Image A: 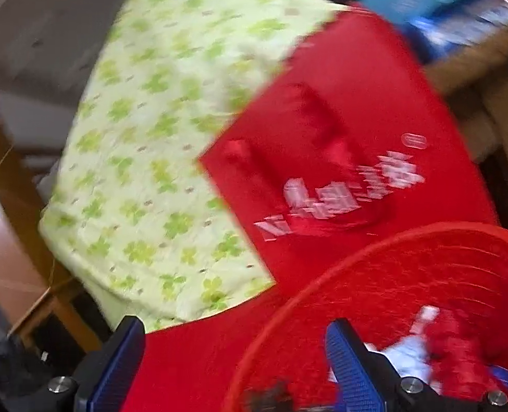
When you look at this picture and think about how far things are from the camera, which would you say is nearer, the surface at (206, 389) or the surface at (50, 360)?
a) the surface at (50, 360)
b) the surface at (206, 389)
b
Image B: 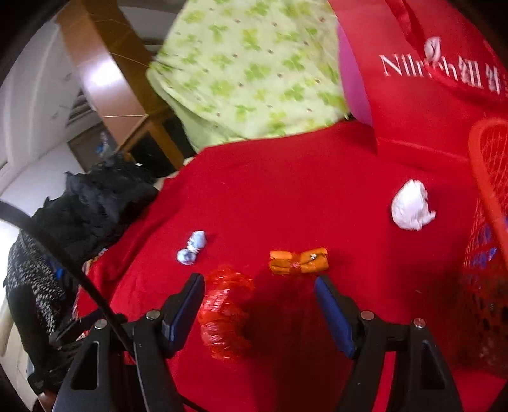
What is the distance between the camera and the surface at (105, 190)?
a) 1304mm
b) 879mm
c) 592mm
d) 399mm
c
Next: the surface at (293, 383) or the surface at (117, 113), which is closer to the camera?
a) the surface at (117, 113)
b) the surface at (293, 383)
b
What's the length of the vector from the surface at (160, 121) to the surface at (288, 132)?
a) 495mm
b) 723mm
b
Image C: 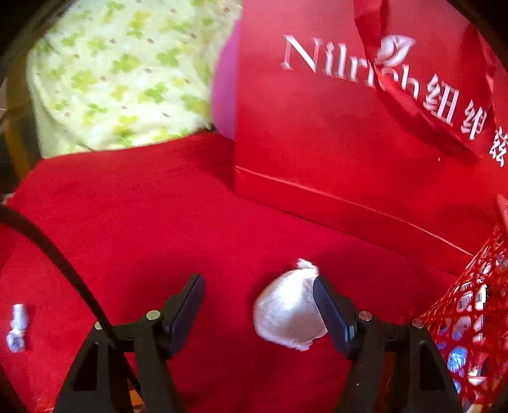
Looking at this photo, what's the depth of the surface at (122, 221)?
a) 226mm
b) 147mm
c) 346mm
a
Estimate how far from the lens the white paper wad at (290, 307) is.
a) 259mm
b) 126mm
b
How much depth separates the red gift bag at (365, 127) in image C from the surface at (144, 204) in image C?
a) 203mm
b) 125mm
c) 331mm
b
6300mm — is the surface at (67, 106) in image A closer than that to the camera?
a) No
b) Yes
b
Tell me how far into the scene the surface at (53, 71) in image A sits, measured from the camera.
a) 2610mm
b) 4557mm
a
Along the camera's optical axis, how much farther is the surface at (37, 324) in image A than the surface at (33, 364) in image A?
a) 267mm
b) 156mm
b
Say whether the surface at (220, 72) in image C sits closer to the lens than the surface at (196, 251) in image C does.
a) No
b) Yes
a
